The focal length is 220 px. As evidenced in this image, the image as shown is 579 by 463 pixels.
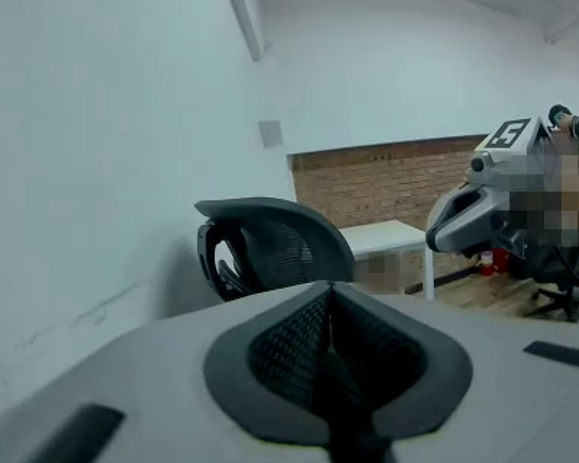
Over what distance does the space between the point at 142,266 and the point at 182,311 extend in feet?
0.475

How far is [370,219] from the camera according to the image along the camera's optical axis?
1859 millimetres

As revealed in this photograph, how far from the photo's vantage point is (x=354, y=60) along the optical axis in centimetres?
145.8

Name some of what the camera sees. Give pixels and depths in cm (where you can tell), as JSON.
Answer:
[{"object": "desk", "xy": [379, 238], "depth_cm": 145.1}, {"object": "chair", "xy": [270, 241]}]

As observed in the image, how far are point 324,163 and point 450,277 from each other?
1.855 m

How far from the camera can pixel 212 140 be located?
0.689 meters

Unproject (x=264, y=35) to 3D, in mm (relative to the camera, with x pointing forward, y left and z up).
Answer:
(1459, 299, 1701)

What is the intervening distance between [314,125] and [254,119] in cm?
52.5

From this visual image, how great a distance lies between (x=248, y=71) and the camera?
1203 millimetres

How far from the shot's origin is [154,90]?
37.4cm

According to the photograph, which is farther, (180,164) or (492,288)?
(492,288)

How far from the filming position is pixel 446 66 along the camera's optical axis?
1374 mm

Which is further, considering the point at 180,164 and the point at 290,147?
the point at 290,147

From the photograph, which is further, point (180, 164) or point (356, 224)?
point (356, 224)

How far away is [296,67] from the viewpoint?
1.512m

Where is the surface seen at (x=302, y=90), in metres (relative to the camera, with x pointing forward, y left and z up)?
(1.554, -0.076, 1.151)

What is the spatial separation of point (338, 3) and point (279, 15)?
621 mm

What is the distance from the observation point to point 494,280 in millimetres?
1897
